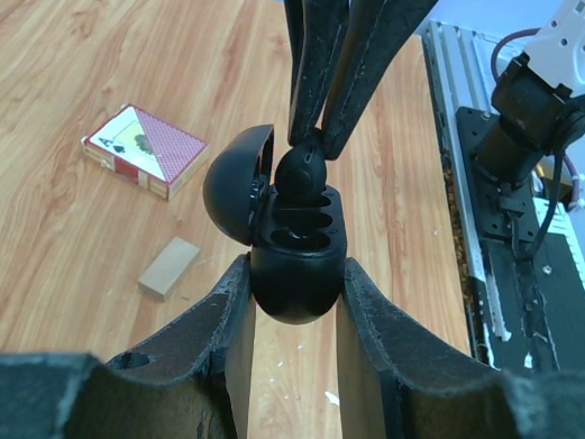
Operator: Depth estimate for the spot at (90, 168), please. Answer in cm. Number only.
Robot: 44.0
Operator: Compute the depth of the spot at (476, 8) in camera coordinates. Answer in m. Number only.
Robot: 0.722
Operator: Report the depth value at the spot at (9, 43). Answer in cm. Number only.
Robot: 51.4
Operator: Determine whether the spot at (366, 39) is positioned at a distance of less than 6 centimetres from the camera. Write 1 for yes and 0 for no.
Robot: 0
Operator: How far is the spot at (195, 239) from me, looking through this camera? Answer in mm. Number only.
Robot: 418
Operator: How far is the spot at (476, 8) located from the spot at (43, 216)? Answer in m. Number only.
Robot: 0.663
